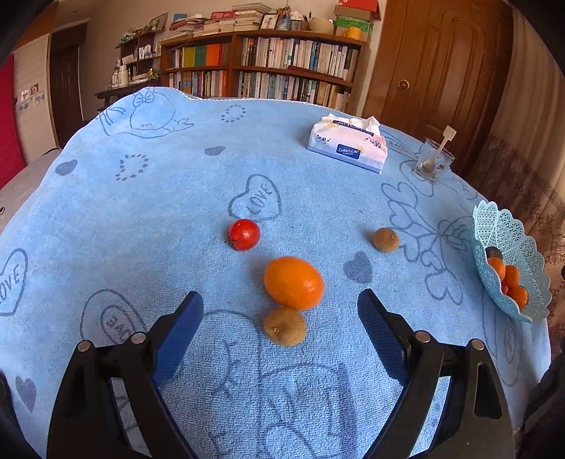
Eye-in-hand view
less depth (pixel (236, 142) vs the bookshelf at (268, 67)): Pixel (236, 142)
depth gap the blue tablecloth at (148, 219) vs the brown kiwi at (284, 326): 6.4 cm
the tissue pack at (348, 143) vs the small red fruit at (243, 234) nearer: The small red fruit
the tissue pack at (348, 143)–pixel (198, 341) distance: 32.0 cm
